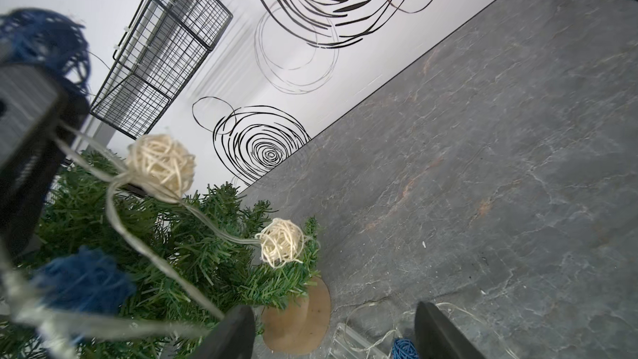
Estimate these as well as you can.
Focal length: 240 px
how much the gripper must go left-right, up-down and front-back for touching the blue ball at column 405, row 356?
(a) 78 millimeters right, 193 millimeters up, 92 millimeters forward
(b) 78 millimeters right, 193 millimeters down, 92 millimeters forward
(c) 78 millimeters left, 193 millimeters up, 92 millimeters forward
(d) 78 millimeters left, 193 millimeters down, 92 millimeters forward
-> (b) 78 millimeters right, 193 millimeters down, 92 millimeters forward
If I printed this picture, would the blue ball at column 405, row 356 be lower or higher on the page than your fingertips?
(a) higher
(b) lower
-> (b) lower
